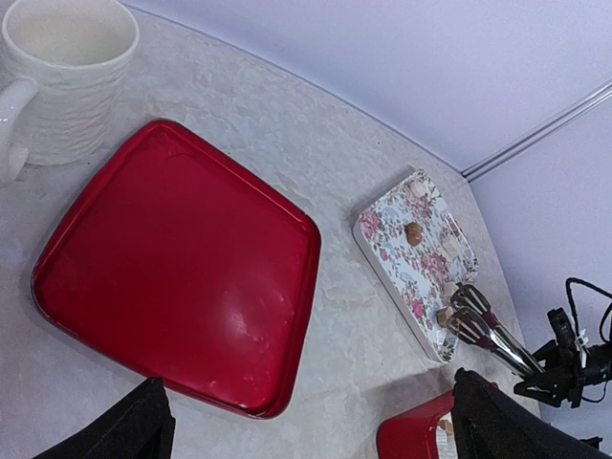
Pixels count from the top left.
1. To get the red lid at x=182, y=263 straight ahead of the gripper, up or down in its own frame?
down
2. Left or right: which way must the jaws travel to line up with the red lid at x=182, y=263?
left
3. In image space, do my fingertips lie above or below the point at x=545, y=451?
above
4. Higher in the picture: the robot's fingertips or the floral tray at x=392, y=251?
the floral tray at x=392, y=251
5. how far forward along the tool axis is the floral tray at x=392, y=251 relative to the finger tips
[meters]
0.291 m
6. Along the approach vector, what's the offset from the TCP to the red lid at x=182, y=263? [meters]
0.128 m
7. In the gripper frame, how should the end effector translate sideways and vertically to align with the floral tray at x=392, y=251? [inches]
right 4.1 in; down 4.5 in
